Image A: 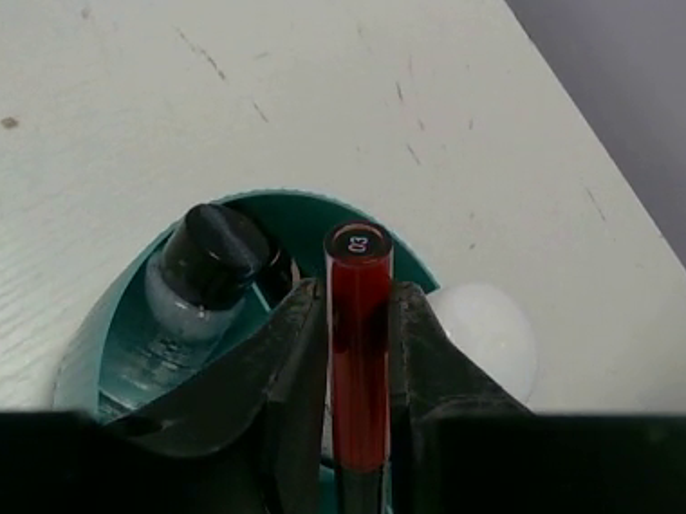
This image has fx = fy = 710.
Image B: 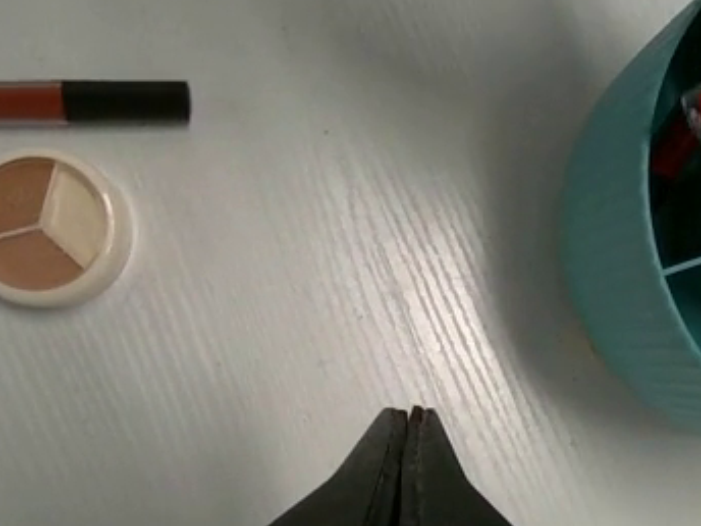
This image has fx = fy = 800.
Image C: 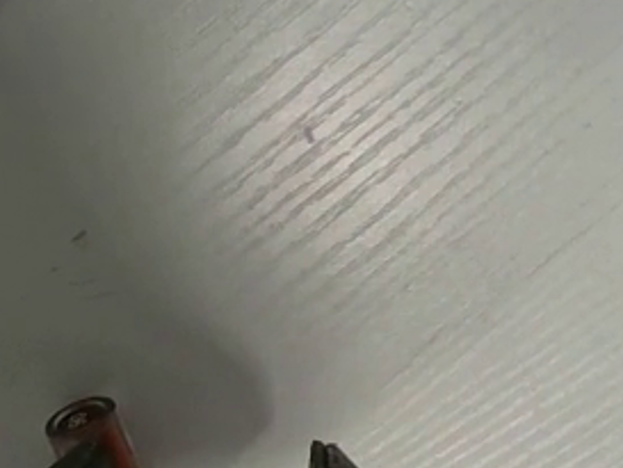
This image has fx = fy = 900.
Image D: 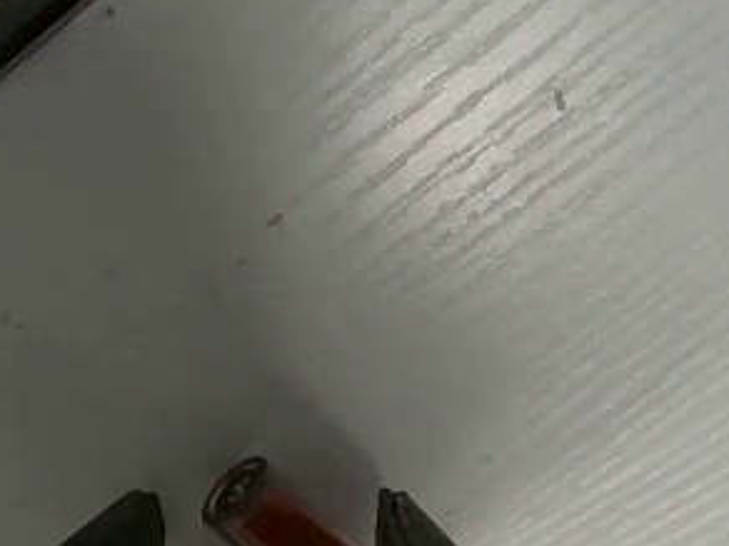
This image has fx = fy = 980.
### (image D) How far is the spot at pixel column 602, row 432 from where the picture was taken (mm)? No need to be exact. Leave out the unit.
154

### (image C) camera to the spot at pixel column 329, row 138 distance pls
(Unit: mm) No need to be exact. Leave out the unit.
152

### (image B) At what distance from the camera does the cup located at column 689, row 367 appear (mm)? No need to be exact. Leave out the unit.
192

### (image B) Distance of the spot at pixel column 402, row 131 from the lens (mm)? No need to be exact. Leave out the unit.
285

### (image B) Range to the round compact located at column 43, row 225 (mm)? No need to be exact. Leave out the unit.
257

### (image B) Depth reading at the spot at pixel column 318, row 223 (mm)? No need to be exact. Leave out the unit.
278

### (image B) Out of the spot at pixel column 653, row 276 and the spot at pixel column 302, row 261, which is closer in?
spot at pixel column 653, row 276

